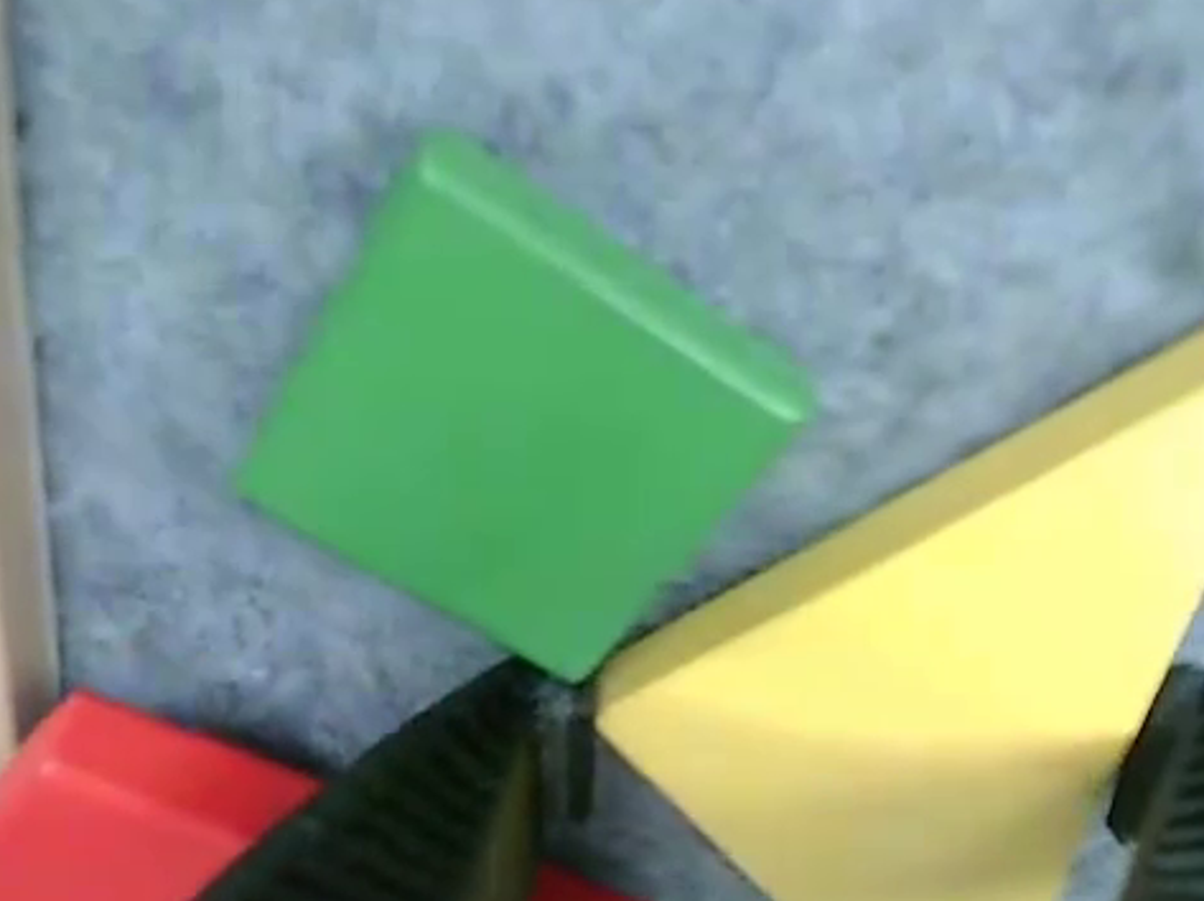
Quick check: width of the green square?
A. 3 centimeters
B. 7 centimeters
A.
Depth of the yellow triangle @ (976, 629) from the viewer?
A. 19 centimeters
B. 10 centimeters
B.
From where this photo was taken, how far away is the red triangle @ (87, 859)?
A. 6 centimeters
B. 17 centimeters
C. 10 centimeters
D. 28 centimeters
C.
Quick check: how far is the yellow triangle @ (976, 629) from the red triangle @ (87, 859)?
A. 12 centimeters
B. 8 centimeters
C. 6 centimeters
B.
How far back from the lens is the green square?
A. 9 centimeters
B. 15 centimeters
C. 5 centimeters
A.
